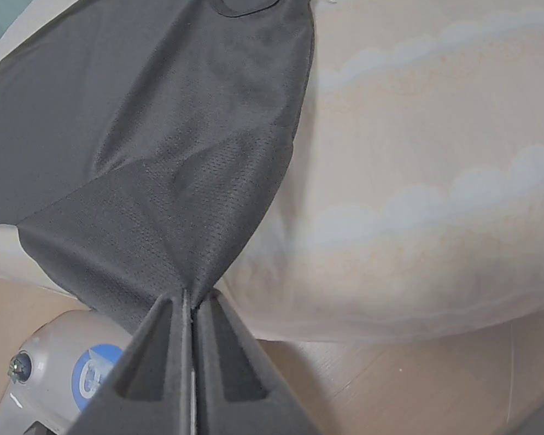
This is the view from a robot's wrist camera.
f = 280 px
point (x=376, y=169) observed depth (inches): 4.8
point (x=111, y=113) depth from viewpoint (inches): 6.9
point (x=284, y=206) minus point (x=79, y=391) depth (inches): -6.0
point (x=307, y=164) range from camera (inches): 5.2
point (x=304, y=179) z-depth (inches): 5.1
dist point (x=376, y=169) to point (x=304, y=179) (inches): 1.2
